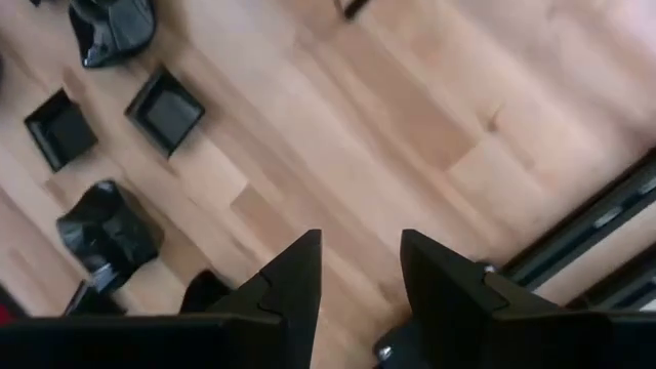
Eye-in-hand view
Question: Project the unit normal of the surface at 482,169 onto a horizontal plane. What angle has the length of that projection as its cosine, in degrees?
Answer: 90

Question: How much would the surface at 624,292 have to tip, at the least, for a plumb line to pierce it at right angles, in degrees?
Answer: 8

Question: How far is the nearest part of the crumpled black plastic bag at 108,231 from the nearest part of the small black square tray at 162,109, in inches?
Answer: 2

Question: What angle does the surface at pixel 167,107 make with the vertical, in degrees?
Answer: 84

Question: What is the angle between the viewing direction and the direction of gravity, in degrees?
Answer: 14

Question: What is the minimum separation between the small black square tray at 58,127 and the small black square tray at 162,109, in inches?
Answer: 2

